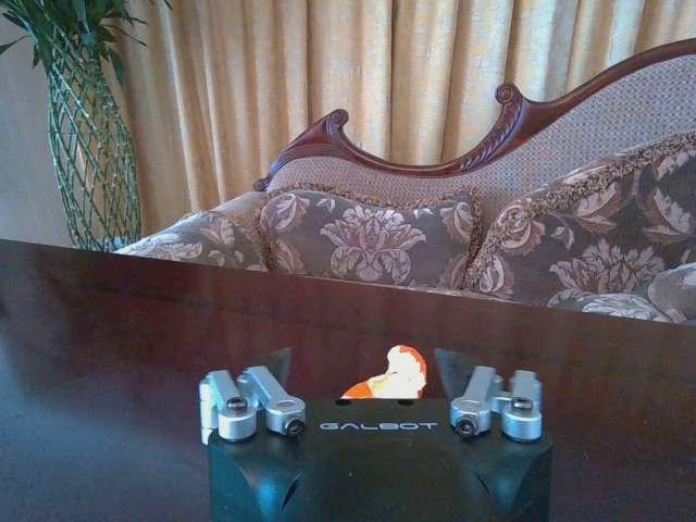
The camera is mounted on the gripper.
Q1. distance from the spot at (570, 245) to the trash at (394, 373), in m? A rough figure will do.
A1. 1.1

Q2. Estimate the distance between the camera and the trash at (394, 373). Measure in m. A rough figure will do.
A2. 0.2

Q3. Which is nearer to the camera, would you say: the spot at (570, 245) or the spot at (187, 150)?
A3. spot at (570, 245)

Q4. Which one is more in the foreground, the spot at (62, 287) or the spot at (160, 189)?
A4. spot at (62, 287)

